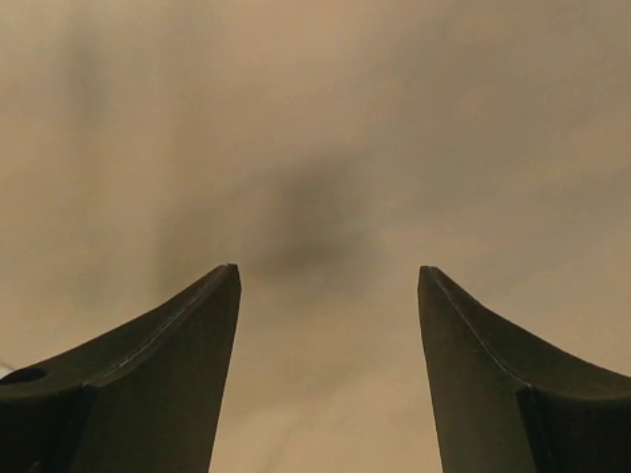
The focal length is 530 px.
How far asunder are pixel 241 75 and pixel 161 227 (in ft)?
0.195

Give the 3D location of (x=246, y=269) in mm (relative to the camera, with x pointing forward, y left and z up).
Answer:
(192, 25, -12)

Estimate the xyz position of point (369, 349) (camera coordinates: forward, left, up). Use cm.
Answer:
(20.8, -2.2, -4.4)

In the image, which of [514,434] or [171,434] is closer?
[514,434]

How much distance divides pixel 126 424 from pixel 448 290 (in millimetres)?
72

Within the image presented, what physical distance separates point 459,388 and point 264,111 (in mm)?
109

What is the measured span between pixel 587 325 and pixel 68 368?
0.643 ft

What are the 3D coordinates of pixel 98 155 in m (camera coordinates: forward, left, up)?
(0.173, 0.070, 0.026)

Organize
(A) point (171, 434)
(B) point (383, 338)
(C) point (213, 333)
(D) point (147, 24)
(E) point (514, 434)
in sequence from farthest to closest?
(B) point (383, 338)
(D) point (147, 24)
(C) point (213, 333)
(A) point (171, 434)
(E) point (514, 434)

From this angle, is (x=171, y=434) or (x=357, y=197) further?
(x=357, y=197)

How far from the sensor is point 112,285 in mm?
192

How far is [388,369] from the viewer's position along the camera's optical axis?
0.212 m

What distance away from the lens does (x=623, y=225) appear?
0.191 m

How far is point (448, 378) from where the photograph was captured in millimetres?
106

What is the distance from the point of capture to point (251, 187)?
180 mm

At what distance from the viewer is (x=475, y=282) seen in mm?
198

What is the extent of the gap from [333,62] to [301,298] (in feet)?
0.282

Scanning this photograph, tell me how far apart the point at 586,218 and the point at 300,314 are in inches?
4.47

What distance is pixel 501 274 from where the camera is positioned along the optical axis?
0.647 feet

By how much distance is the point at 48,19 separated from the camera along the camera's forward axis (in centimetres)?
15.6

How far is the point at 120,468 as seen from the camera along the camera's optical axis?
0.253 ft

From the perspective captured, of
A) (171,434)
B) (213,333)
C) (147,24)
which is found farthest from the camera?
(147,24)

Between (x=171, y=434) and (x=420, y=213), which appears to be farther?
(x=420, y=213)
